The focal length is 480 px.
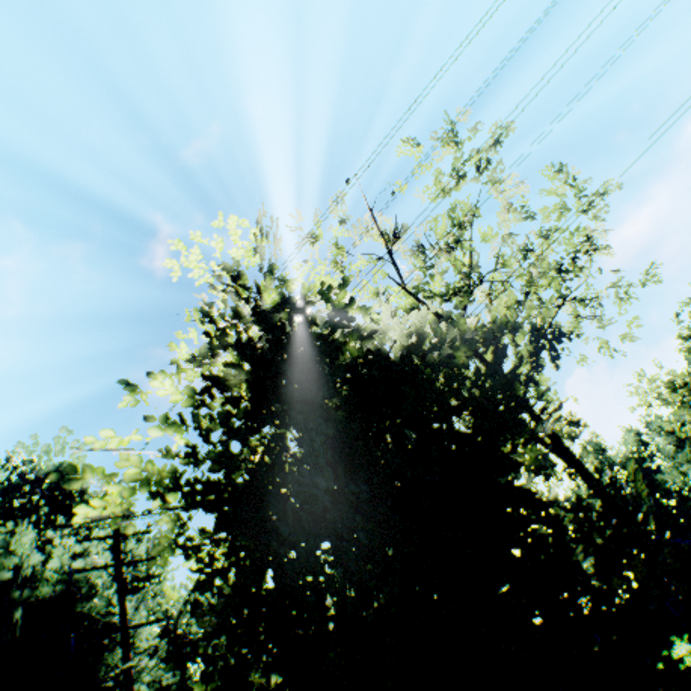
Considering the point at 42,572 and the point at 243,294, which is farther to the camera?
the point at 42,572

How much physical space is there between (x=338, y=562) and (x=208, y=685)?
1.69 m

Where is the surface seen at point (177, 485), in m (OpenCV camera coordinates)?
(-1.26, 1.03, 3.82)

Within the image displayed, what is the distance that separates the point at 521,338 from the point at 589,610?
1929mm

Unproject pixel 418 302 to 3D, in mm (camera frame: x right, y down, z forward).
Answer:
(3240, -1947, 21010)

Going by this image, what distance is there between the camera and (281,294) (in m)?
4.46

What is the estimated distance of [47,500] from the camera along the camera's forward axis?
105 feet

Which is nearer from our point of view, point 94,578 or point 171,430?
point 171,430

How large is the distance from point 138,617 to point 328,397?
2542cm

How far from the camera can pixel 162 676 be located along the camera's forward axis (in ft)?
80.1

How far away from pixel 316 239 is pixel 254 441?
1738 cm

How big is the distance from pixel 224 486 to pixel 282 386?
95 centimetres

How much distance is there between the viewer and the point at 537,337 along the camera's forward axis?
10.1 ft

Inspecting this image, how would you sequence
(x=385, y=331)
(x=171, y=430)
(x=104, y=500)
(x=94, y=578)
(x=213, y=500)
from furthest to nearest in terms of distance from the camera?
(x=94, y=578)
(x=385, y=331)
(x=171, y=430)
(x=104, y=500)
(x=213, y=500)

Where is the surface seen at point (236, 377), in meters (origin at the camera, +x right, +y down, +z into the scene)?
(-0.90, 0.25, 4.11)

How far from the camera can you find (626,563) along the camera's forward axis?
2914 millimetres

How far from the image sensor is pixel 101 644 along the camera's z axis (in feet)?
73.8

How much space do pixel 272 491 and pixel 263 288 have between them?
89.1 inches

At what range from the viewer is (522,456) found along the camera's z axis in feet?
11.5

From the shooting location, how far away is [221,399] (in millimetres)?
4385

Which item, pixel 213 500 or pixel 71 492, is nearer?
pixel 213 500

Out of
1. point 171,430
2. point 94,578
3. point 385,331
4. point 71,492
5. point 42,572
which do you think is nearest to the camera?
point 171,430

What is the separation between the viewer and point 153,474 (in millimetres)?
3850
